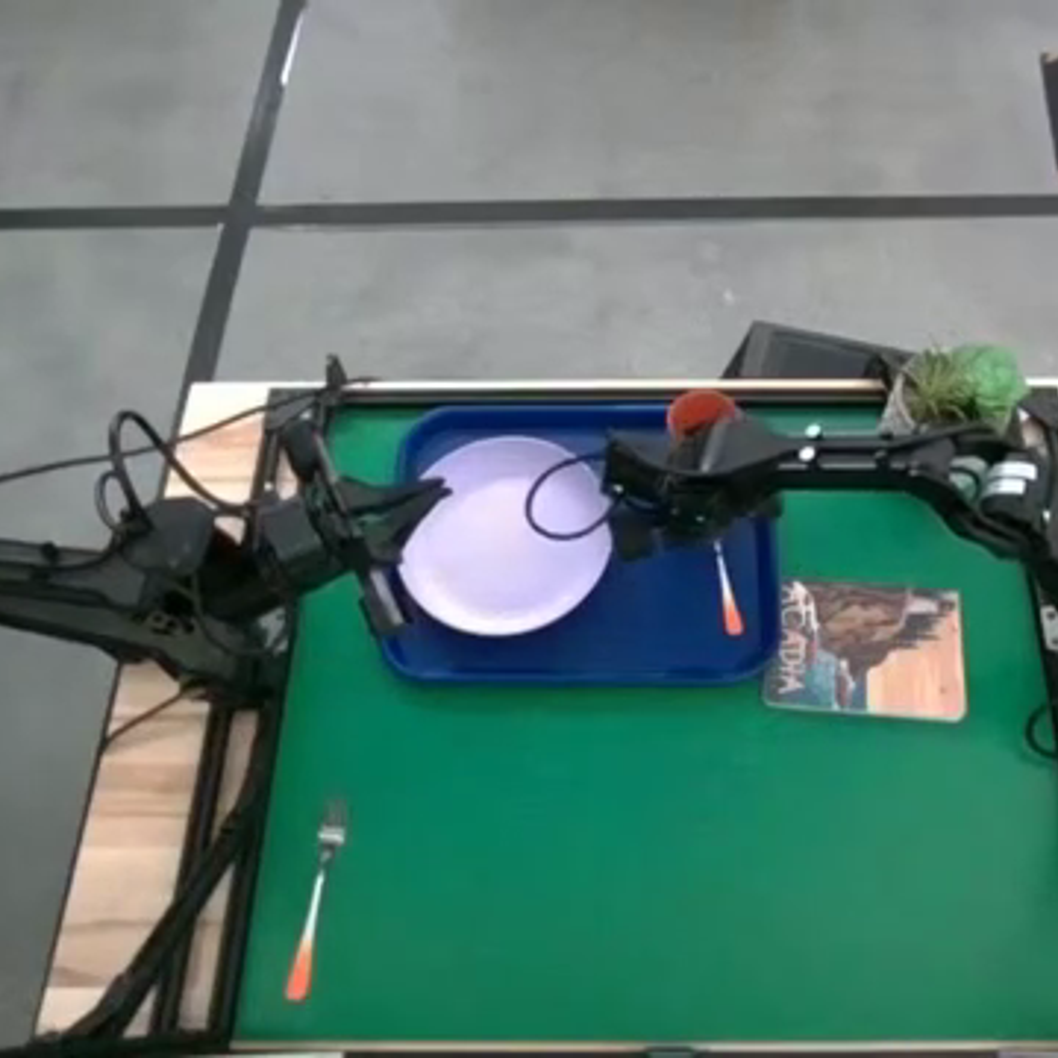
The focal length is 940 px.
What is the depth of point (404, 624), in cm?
72.9
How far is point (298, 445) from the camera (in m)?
0.733
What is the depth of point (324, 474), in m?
0.756
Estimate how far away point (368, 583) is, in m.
0.742
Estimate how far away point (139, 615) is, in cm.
75.1
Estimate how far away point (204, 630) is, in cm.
90.7
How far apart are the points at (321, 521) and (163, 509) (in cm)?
11.1
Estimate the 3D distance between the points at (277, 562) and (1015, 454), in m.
0.599
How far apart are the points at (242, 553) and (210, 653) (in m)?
0.221
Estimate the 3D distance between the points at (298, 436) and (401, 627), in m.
0.171
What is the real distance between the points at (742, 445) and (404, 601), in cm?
31.3
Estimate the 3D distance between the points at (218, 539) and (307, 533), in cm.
7.5
